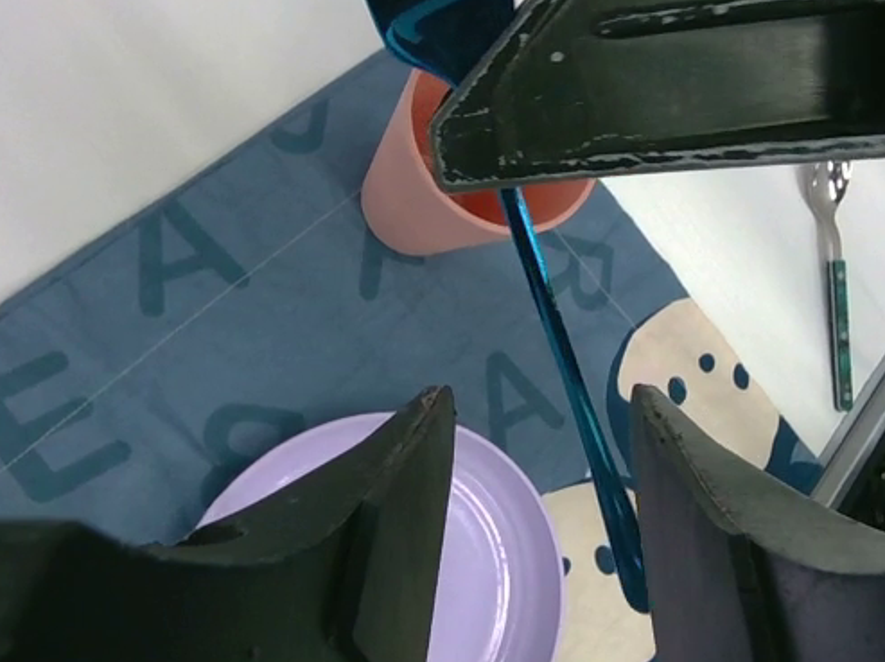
sideways move needed to align with the lilac plate at column 496, row 628, in inches? Roughly is fine.

1 left

Would the hand remain short of the lilac plate at column 496, row 628 following a 2.4 inches forward move along its axis? Write 1 for yes and 0 for no.

0

